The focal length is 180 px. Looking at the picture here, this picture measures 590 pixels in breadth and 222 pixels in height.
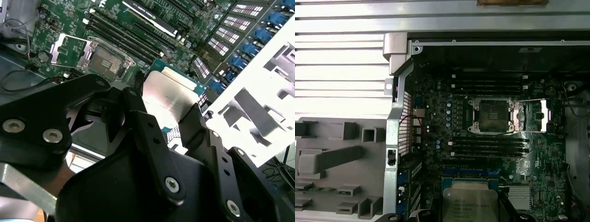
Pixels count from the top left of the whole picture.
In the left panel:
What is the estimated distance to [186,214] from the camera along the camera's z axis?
65mm

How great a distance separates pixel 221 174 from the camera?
84 millimetres

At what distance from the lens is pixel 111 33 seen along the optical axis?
32.8 centimetres

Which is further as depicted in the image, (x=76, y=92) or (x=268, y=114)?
(x=268, y=114)

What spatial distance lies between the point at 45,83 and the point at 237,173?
348 mm

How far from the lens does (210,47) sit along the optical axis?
1.008 feet

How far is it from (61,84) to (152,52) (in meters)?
0.27

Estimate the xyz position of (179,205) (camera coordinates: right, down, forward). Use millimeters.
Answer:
(11, 33, 62)

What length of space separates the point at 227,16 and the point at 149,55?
147mm

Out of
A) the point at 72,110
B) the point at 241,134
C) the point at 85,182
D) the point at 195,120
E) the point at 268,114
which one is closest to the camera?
the point at 85,182

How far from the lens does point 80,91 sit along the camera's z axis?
9.7 cm

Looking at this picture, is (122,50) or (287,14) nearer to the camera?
(287,14)

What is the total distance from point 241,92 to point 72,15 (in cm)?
37.8

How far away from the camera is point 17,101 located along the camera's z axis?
0.241 ft

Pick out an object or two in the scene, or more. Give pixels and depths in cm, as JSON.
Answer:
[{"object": "cpu", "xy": [168, 95], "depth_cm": 14.8}]

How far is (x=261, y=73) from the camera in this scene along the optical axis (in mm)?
381

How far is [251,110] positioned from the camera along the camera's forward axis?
0.36 m

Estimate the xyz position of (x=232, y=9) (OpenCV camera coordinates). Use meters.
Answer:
(0.142, -0.167, 0.302)
